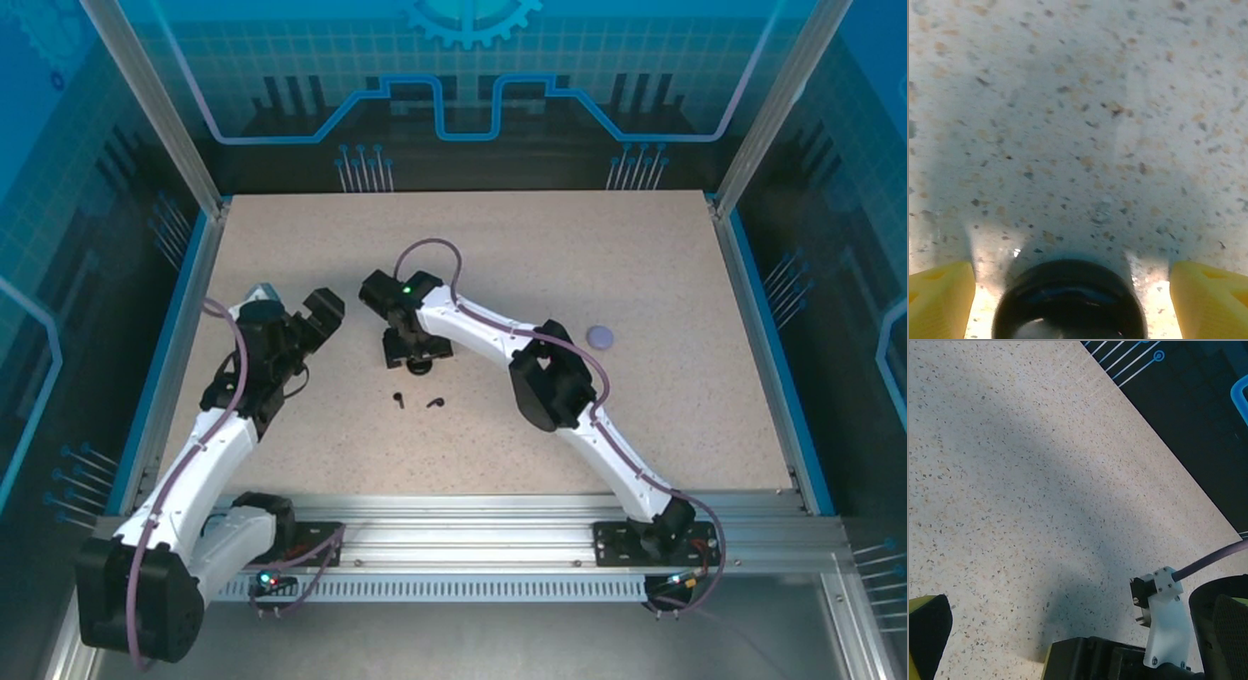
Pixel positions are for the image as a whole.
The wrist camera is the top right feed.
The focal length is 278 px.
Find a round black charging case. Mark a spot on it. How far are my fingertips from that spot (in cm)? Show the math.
Where the fingertips would meet: pixel (1071, 274), depth: about 9.3 cm
Round black charging case: pixel (1068, 304), depth: about 7.7 cm
Forward = object depth - fingertip depth = 7.7 - 9.3 = -1.6 cm
Right of the fingertips: about -0.1 cm
Down from the fingertips: about 0.2 cm
Distance = sqrt(forward^2 + right^2 + down^2) = sqrt((-1.6)^2 + (-0.1)^2 + 0.2^2) = 1.6 cm
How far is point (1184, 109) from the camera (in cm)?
8.0
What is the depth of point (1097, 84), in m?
0.079
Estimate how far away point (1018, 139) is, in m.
0.083
